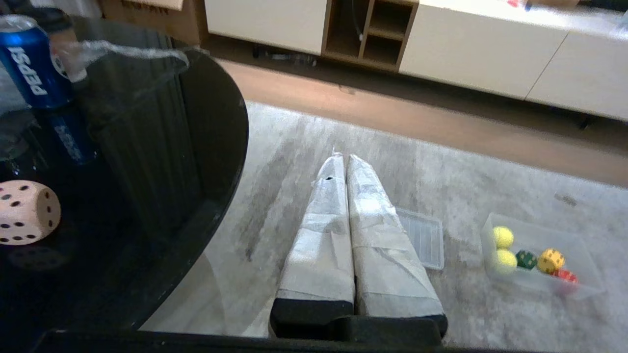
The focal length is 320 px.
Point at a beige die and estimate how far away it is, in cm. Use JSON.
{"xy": [27, 212], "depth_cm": 29.8}
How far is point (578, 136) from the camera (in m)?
1.444
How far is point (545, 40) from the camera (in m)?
1.233
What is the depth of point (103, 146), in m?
0.444
